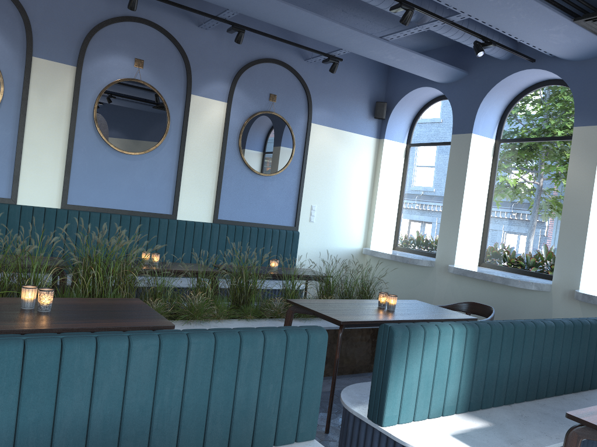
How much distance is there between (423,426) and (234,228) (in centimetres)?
439

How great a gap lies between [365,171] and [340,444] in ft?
17.8

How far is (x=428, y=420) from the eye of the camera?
271 cm

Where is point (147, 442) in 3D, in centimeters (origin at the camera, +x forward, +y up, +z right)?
(188, -80, -55)

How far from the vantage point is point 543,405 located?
126 inches

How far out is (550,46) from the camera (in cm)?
515

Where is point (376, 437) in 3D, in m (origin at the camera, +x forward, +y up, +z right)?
(2.60, -1.08, 0.39)

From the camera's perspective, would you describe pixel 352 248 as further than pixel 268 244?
Yes

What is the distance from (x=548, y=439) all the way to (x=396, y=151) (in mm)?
5826

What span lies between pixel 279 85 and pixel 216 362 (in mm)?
5453

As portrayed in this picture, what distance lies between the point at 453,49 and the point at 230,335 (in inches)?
239

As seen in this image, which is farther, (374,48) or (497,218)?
(497,218)

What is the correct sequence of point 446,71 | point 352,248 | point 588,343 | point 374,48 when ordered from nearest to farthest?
point 588,343 < point 374,48 < point 446,71 < point 352,248

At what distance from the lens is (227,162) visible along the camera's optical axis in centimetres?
659

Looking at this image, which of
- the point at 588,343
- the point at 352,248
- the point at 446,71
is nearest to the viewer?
the point at 588,343

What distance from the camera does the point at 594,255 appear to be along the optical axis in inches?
211

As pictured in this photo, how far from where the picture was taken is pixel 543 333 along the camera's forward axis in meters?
3.24

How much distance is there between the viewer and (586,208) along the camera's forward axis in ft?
17.3

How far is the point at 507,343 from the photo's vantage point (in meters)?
3.04

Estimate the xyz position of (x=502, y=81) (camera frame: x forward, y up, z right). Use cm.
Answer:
(625, 172, 247)

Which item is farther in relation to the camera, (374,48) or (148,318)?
(374,48)

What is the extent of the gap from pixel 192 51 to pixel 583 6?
4.31 meters

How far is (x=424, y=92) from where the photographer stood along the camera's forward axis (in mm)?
7516
